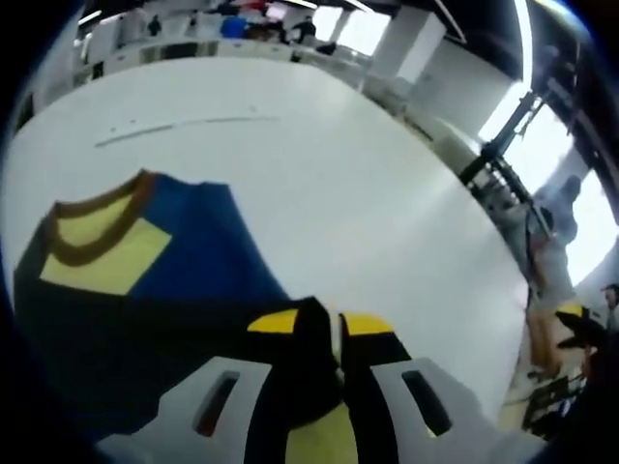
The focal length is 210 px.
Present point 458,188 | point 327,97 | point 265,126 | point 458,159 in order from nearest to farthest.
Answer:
point 265,126 → point 458,188 → point 327,97 → point 458,159

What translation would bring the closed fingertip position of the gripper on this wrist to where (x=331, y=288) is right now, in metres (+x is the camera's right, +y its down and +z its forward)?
(0.013, -0.002, 0.031)

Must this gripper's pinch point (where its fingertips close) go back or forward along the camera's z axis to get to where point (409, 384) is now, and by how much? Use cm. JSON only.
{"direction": "back", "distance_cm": 7.3}

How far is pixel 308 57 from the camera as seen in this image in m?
1.908

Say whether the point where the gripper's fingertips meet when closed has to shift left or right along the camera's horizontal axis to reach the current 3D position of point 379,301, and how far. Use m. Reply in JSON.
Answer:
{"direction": "right", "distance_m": 0.055}

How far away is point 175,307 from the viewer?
99 mm

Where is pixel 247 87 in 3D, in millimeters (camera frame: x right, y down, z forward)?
(-152, -297, 348)

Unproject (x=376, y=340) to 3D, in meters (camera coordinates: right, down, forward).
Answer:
(0.026, 0.050, 0.077)

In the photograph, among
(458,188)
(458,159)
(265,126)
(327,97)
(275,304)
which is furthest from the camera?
(458,159)

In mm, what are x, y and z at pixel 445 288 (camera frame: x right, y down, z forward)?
(149, 72, 199)

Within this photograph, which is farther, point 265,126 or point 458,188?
point 458,188

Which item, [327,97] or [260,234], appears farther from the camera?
[327,97]

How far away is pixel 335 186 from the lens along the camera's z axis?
0.233 metres

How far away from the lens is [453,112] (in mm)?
3188

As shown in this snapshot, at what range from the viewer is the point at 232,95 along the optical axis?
1.004 ft

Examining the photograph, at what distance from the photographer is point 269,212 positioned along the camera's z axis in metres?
0.178

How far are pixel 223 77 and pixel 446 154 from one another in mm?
1962

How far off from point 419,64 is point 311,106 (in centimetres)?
430.7

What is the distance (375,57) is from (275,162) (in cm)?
456.7

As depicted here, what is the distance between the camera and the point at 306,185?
0.217 m

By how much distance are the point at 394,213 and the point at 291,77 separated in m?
0.527

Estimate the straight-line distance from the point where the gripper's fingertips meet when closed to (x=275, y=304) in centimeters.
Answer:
2.5

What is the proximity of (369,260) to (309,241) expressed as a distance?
0.060m

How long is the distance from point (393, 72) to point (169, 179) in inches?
167.93

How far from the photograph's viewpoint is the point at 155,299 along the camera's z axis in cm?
9.5

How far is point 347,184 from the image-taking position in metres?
0.245

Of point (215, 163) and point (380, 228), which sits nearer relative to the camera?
point (215, 163)
